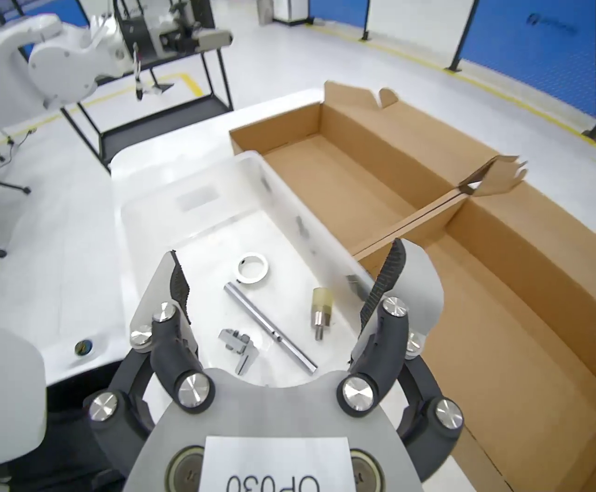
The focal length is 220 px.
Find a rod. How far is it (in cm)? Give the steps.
Location: (274, 332)
Endpoints: (225, 285), (314, 371)
Size in the image = sqrt((314 - 225)^2 + (371 - 285)^2) = 124 px
Real size: about 15.6 cm
Depth = focal length * real size / size in the image = 220 * 15.6 / 124 = 27.7 cm
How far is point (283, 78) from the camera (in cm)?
234.7
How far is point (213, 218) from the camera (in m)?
0.380
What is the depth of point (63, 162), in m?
1.739
